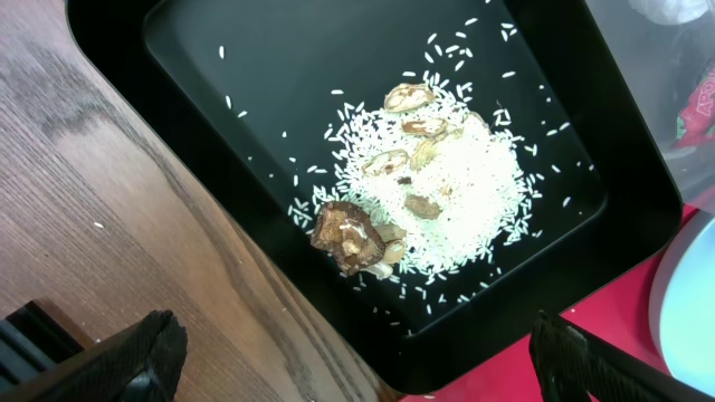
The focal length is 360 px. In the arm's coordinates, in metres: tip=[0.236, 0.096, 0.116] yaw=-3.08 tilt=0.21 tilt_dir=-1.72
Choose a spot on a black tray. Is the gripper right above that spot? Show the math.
Black tray: pixel (597, 240)
Spot straight below the gripper: (348, 214)
Gap right in the picture ≈ 0.151 m
Gap up in the picture ≈ -0.019 m
Picture right, in the arm's axes = (cos(yaw), sin(yaw)) = (cos(-3.08), sin(-3.08)) = (-0.998, -0.062)
Picture up, in the arm's axes = (-sin(yaw), cos(yaw)) = (0.062, -0.998)
Move = gap right × picture right + gap up × picture up = 0.151 × (-0.998, -0.062) + (-0.019) × (0.062, -0.998) = (-0.152, 0.010) m
Target = tip + move = (0.236, 0.096) + (-0.152, 0.010) = (0.084, 0.106) m
Distance to move = √((-0.152)² + 0.010²) = 0.152 m
Lined up (within 0.02 m)? 0.152 ≥ 0.02, so no
